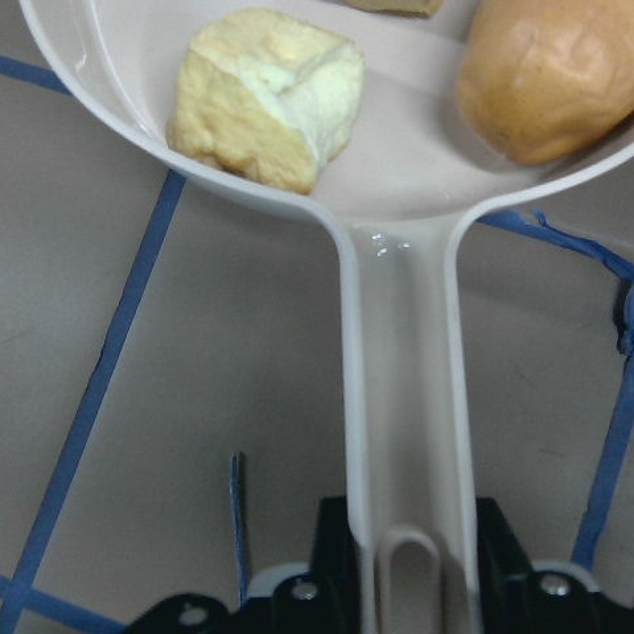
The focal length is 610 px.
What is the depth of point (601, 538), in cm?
27.0
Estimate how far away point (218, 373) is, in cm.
28.7
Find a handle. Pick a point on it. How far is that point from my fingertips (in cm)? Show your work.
Where the fingertips would meet: pixel (407, 539), depth ≈ 16.0 cm
Handle: pixel (411, 474), depth ≈ 15.1 cm
Forward = object depth − fingertip depth = 15.1 − 16.0 = -0.9 cm
Right of the fingertips ≈ 0.0 cm
Down from the fingertips ≈ -1.9 cm
Distance = √(forward² + right² + down²) = √((-0.9)² + 0.0² + (-1.9)²) = 2.1 cm
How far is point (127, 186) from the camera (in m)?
0.303
